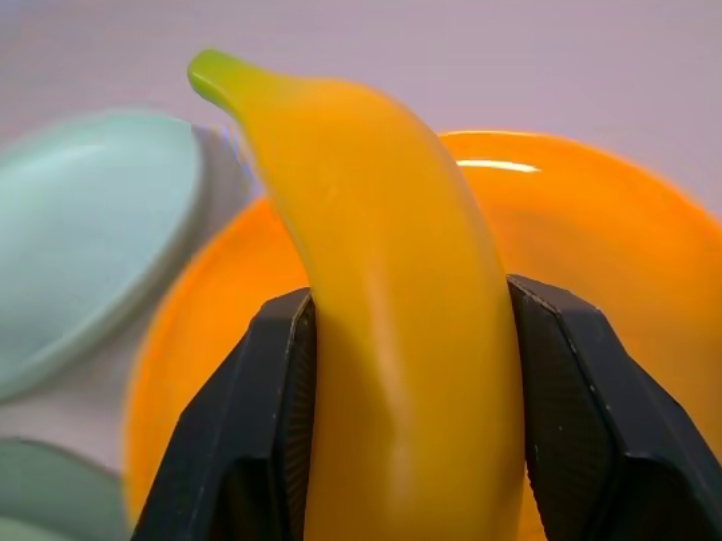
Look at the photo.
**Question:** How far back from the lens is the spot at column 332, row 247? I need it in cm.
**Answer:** 9.5 cm.

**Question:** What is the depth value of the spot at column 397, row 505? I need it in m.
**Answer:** 0.078 m.

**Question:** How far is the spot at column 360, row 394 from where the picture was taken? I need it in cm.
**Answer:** 8.4 cm.

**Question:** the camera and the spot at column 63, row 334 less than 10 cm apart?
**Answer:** No.

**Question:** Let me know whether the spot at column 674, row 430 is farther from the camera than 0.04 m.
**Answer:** Yes.

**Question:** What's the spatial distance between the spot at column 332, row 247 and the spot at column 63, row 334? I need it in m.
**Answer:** 0.181 m.

